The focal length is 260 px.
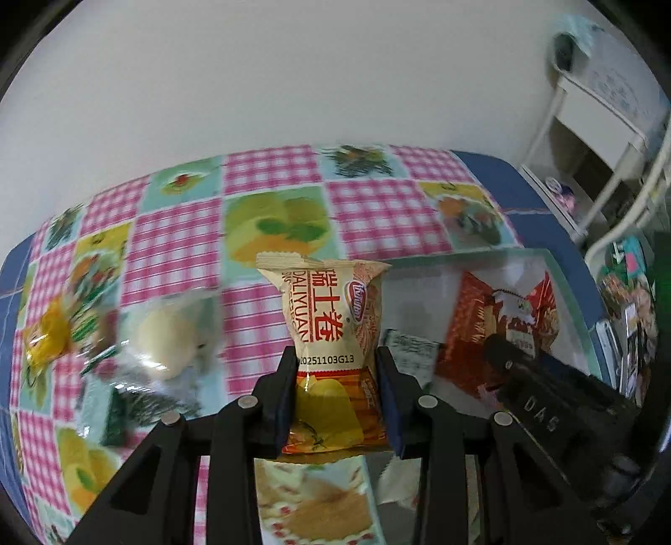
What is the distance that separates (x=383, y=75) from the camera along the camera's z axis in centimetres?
26.6

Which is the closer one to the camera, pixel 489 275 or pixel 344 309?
pixel 344 309

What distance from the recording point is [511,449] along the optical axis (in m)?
0.051

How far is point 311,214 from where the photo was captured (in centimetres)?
27.0

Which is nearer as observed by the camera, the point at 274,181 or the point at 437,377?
the point at 437,377

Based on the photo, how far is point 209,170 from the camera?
0.960 ft

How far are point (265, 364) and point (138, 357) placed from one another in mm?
103

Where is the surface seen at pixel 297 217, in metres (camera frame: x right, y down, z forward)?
(-0.039, -0.075, 0.266)

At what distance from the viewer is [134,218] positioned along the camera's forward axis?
250 millimetres

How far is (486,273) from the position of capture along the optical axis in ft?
0.830

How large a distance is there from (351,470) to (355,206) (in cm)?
26.0

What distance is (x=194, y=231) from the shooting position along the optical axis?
24.8 cm

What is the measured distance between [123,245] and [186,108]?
19.5cm

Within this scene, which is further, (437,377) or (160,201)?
(160,201)

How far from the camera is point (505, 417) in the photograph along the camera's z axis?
0.210 ft

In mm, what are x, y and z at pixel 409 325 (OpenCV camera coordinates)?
(66, 33, 218)

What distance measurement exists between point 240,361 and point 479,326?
0.690ft
